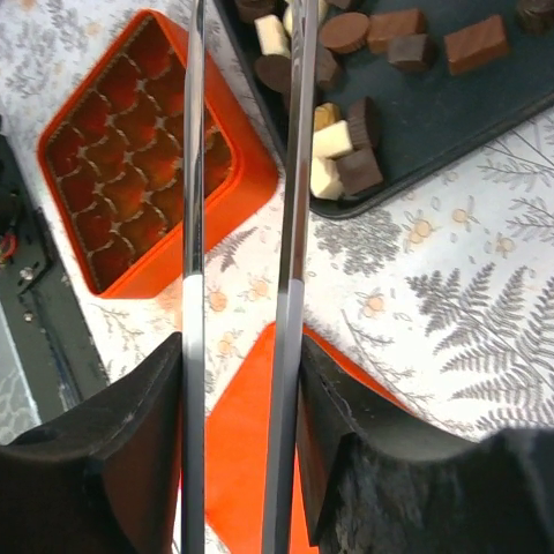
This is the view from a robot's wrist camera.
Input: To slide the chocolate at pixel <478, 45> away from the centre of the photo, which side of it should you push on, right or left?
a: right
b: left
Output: b
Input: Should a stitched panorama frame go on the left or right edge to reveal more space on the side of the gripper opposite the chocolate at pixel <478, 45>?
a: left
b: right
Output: a
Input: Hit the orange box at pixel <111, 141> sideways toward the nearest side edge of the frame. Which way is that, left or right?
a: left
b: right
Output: a
